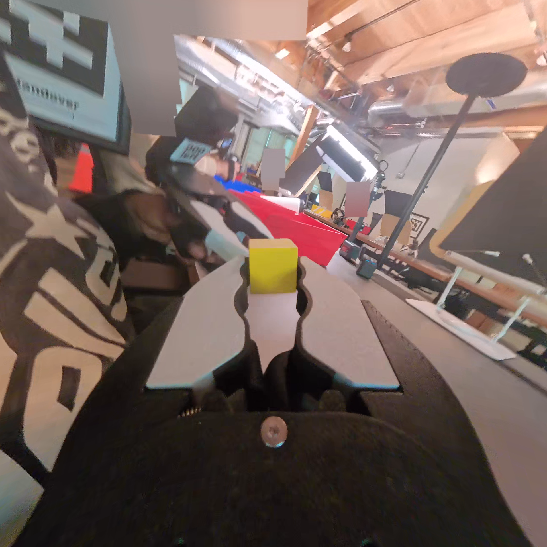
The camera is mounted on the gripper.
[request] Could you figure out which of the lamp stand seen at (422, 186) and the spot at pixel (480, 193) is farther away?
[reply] lamp stand seen at (422, 186)
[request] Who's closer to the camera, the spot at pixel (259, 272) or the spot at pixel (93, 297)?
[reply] spot at pixel (259, 272)
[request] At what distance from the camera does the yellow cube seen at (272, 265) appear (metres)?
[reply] 0.12
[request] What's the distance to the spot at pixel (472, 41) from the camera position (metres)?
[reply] 2.71
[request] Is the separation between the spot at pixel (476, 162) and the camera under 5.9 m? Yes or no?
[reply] yes
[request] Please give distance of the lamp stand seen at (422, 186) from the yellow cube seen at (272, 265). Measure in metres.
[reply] 1.92
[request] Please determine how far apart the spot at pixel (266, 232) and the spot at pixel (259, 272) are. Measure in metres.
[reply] 0.16
